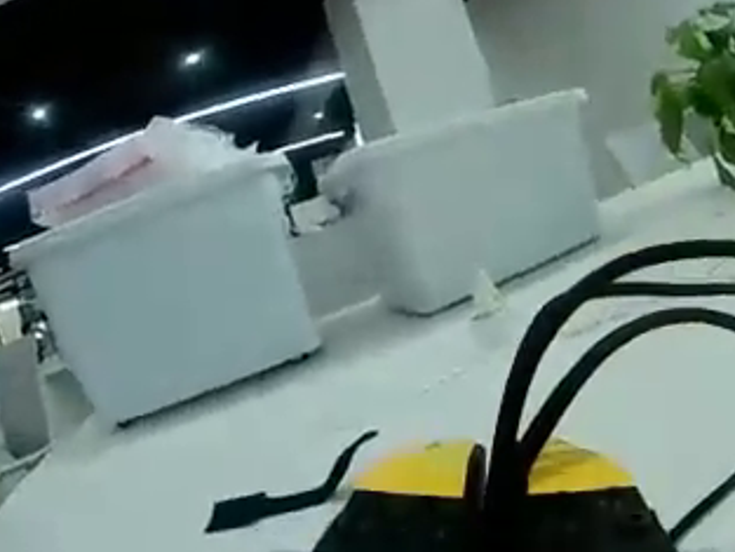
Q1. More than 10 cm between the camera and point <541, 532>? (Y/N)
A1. N

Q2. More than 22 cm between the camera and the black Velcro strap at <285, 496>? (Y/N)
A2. Y

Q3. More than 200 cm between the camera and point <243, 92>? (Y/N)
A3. Y

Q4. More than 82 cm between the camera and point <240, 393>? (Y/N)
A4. N

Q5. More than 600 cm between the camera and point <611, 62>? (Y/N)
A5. N

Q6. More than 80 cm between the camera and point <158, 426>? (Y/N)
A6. N

